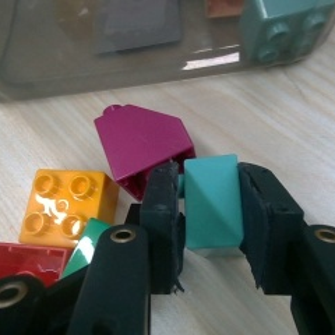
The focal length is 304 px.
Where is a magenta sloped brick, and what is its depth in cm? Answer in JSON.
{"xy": [142, 142], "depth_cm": 11.4}
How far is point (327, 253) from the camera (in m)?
0.06
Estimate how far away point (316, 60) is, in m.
0.15
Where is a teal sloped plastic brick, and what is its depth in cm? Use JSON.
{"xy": [212, 203], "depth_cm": 9.3}
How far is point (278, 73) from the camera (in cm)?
15.3
